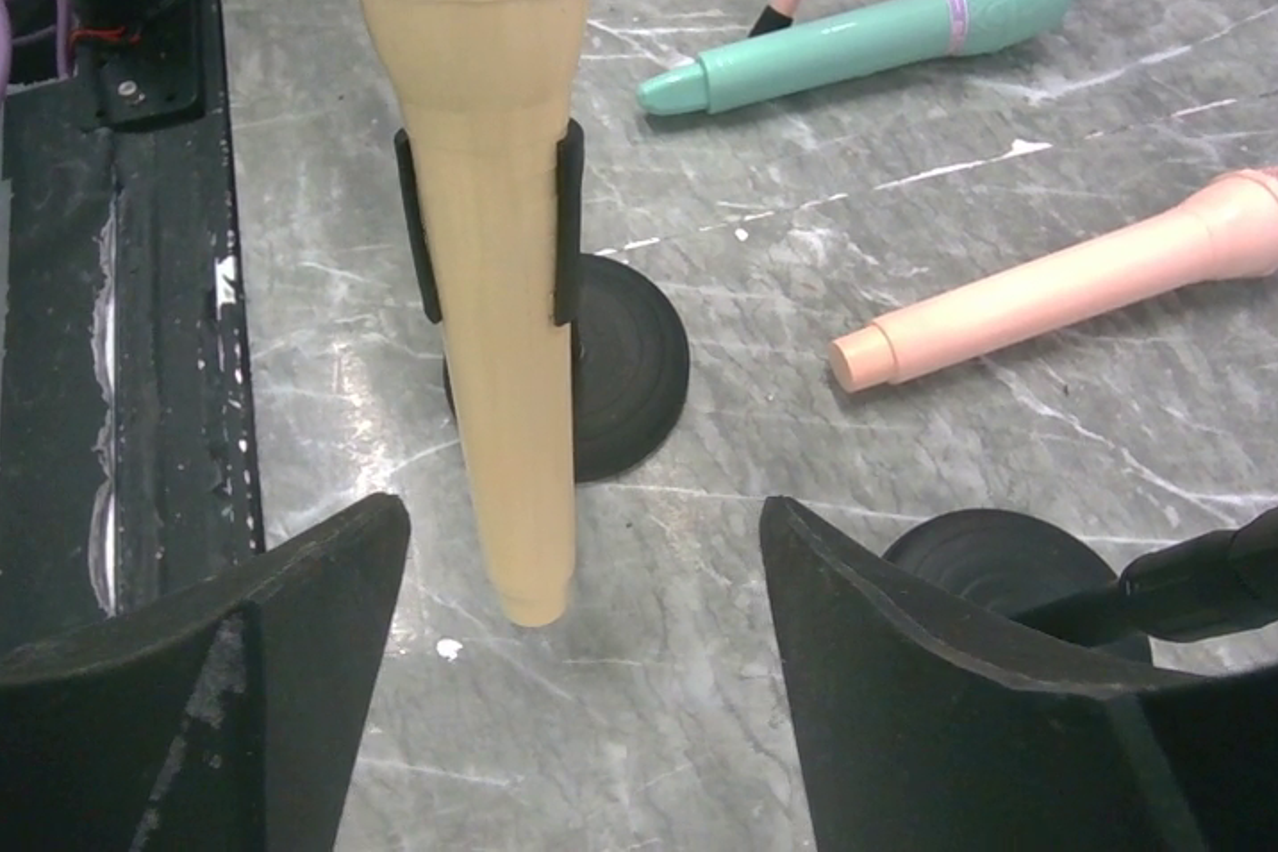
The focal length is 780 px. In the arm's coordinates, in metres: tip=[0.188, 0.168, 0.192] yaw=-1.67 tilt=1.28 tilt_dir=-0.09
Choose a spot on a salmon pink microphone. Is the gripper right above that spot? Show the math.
Salmon pink microphone: pixel (1236, 231)
Going straight down, the gripper lands at: (615, 646)
Error right in the picture ≈ 0.277 m
Error up in the picture ≈ 0.168 m
Picture right, in the arm's axes = (cos(yaw), sin(yaw)) = (cos(-1.67), sin(-1.67)) = (-0.099, -0.995)
Picture up, in the arm's axes = (-sin(yaw), cos(yaw)) = (0.995, -0.099)
Move = error right * picture right + error up * picture up = 0.277 * (-0.099, -0.995) + 0.168 * (0.995, -0.099) = (0.140, -0.292) m
Goal = tip + move = (0.188, 0.168) + (0.140, -0.292) = (0.328, -0.124) m
Distance to move = sqrt(0.140^2 + (-0.292)^2) = 0.324 m
Lined up (within 0.02 m)? 0.324 >= 0.02, so no
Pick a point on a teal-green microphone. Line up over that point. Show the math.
Teal-green microphone: pixel (746, 66)
Going straight down, the gripper lands at: (615, 646)
Error right in the picture ≈ 0.072 m
Error up in the picture ≈ 0.289 m
Picture right, in the arm's axes = (cos(yaw), sin(yaw)) = (cos(-1.67), sin(-1.67)) = (-0.099, -0.995)
Picture up, in the arm's axes = (-sin(yaw), cos(yaw)) = (0.995, -0.099)
Move = error right * picture right + error up * picture up = 0.072 * (-0.099, -0.995) + 0.289 * (0.995, -0.099) = (0.280, -0.100) m
Goal = tip + move = (0.188, 0.168) + (0.280, -0.100) = (0.468, 0.068) m
Distance to move = sqrt(0.280^2 + (-0.100)^2) = 0.297 m
Lined up already (within 0.02 m)? 0.297 >= 0.02, so no
